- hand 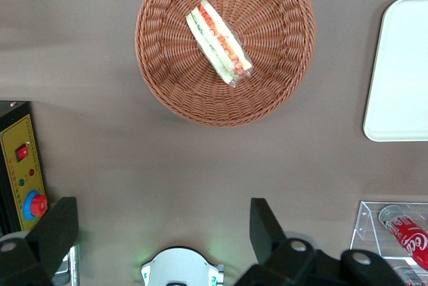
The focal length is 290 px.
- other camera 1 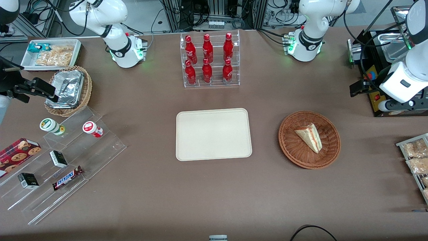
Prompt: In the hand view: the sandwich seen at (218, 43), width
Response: Width-wise, the sandwich seen at (218, 43) comes in at 5.2 cm.

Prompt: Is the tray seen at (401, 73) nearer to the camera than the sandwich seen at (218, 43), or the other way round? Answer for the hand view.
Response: Between the sandwich seen at (218, 43) and the tray seen at (401, 73), the one closer to the camera is the sandwich.

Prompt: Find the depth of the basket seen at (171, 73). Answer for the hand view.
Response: Seen from the camera, the basket seen at (171, 73) lies at a depth of 54.8 cm.

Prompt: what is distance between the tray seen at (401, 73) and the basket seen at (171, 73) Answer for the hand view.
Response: A string stretched from the tray seen at (401, 73) to the basket seen at (171, 73) would measure 42.6 cm.

